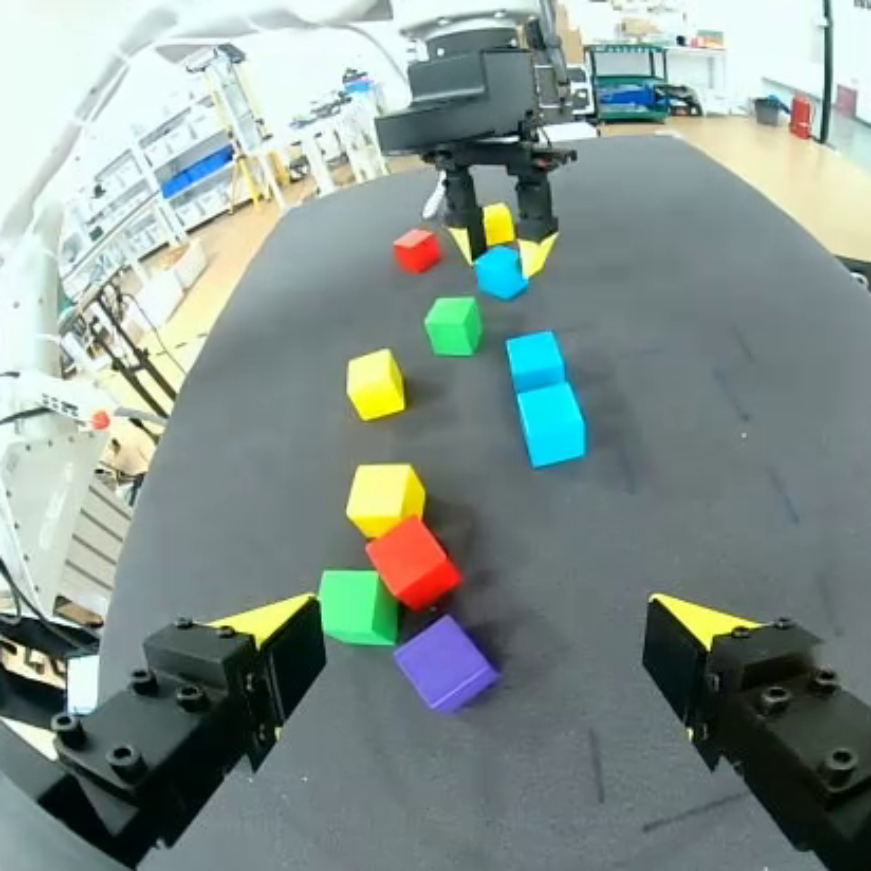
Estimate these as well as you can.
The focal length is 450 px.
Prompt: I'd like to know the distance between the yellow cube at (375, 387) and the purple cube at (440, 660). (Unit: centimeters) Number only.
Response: 17.2

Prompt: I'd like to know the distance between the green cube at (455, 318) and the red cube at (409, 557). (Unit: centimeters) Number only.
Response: 16.9

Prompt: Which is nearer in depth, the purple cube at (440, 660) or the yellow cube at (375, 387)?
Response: purple cube

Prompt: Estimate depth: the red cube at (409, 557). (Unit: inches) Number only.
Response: 7.7

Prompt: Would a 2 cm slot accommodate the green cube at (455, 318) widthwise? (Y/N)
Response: N

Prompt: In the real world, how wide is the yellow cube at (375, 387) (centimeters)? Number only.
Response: 3.5

